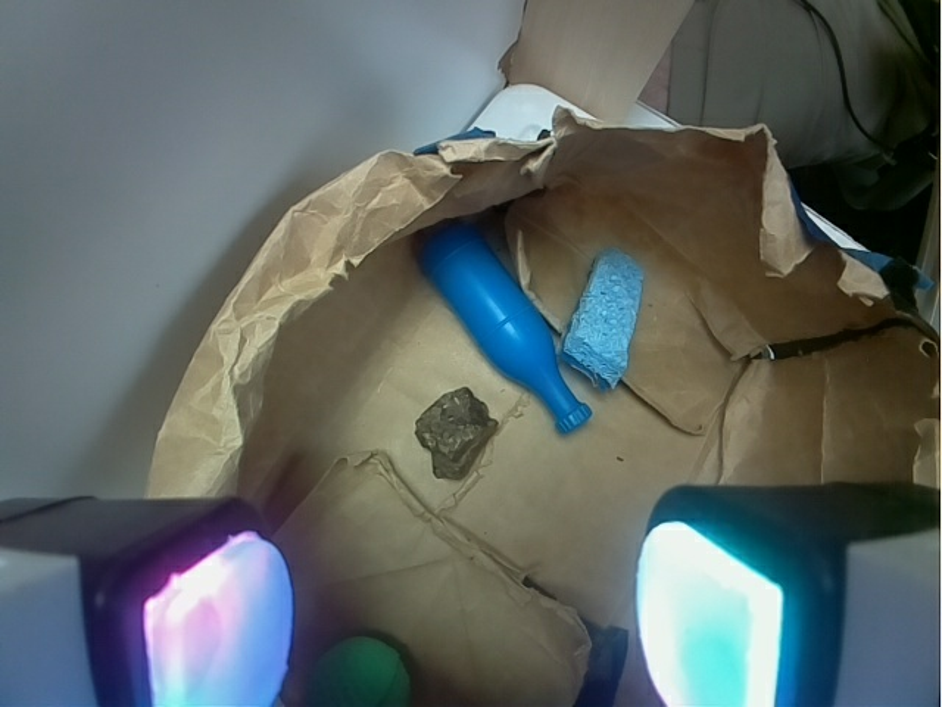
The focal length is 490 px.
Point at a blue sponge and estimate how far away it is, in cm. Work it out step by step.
Position in the image: (602, 318)
Edges: (577, 306), (634, 329)
Size in the image = √((634 - 577)² + (329 - 306)²) = 61 px
Real size ≈ 2.9 cm
Depth = focal length · real size / size in the image = 490 · 2.9 / 61 = 23.3 cm
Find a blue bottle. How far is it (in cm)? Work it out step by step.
Position in the image: (501, 323)
Edges: (480, 347), (534, 308)
Size in the image = √((534 - 480)² + (347 - 308)²) = 67 px
Real size ≈ 3.0 cm
Depth = focal length · real size / size in the image = 490 · 3.0 / 67 = 21.9 cm
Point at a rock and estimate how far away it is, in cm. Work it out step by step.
Position in the image: (452, 430)
Edges: (431, 457), (485, 404)
Size in the image = √((485 - 431)² + (457 - 404)²) = 76 px
Real size ≈ 3.4 cm
Depth = focal length · real size / size in the image = 490 · 3.4 / 76 = 21.9 cm
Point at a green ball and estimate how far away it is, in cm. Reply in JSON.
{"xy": [356, 676], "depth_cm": 18.4}
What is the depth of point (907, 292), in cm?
13.6
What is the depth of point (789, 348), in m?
0.216
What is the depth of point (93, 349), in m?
0.133
